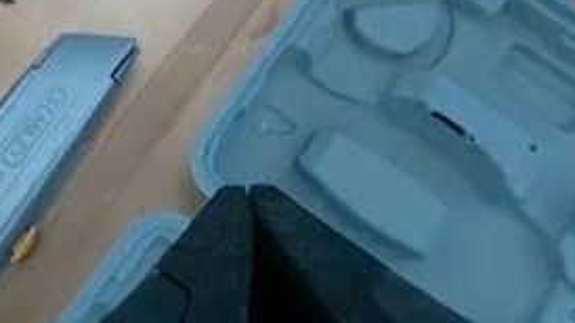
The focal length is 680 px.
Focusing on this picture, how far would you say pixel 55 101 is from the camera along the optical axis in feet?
0.656

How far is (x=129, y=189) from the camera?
21.6 cm

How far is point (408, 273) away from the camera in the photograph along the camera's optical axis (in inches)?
9.07

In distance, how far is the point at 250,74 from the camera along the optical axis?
0.682 ft

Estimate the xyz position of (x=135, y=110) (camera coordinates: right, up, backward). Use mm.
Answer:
(-51, 17, -221)

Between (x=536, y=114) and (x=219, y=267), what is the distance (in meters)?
0.196

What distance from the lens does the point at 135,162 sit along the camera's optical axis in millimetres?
218

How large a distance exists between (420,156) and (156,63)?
0.093 metres

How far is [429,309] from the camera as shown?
0.232 ft

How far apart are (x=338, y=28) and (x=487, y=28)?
5.2 cm

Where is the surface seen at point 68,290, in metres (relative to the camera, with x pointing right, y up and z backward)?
(-0.068, -0.040, -0.206)

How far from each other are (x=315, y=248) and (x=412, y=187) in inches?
5.80

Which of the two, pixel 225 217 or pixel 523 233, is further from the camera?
pixel 523 233

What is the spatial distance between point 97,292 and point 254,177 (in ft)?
0.206

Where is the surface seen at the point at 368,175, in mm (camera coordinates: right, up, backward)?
(24, -4, -224)

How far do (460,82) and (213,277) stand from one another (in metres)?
0.185

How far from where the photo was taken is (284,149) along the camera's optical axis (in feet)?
0.744

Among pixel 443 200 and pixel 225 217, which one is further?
pixel 443 200

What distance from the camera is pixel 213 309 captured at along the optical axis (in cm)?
6.7

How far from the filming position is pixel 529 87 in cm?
24.9
